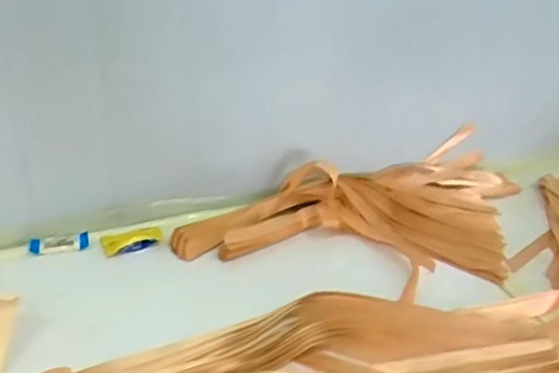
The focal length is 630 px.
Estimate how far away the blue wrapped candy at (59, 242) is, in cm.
74.8
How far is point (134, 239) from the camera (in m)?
0.759
